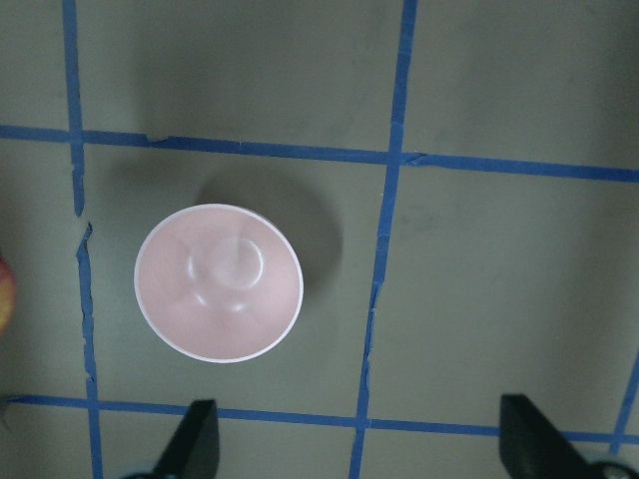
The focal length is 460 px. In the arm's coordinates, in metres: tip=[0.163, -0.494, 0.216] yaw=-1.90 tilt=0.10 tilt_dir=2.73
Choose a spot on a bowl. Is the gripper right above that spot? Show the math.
Bowl: at (220, 280)
Where the gripper would land: (340, 256)
Gap right in the picture ≈ -0.099 m
Gap up in the picture ≈ -0.018 m
Picture right, in the arm's axes = (cos(yaw), sin(yaw)) = (cos(-1.90), sin(-1.90)) = (-0.323, -0.946)
Picture up, in the arm's axes = (-sin(yaw), cos(yaw)) = (0.946, -0.323)
Move = gap right * picture right + gap up * picture up = -0.099 * (-0.323, -0.946) + (-0.018) * (0.946, -0.323) = (0.015, 0.099) m
Goal = tip + move = (0.163, -0.494) + (0.015, 0.099) = (0.178, -0.395) m
Distance to move = sqrt(0.015^2 + 0.099^2) = 0.100 m
Lined up (within 0.02 m)? 0.100 >= 0.02, so no
